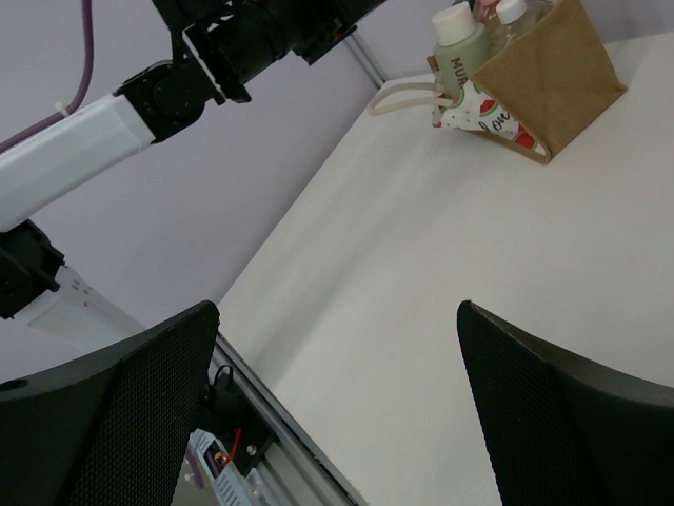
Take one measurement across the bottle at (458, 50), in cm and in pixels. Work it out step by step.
Physical span ≈ 6.8 cm
Endpoints: (436, 59), (489, 39)
Apparent span = √((489 − 436)² + (59 − 39)²) = 57 px
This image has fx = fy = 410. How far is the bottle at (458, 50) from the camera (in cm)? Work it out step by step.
Distance from the camera = focal length × physical span / apparent span = 410 × 6.8 / 57 = 48.9 cm
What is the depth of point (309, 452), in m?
0.518
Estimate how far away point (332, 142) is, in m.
0.996
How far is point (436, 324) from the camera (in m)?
0.509
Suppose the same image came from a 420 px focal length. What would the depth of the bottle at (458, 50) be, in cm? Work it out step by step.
Distance from the camera = focal length × physical span / apparent span = 420 × 6.8 / 57 = 50.1 cm
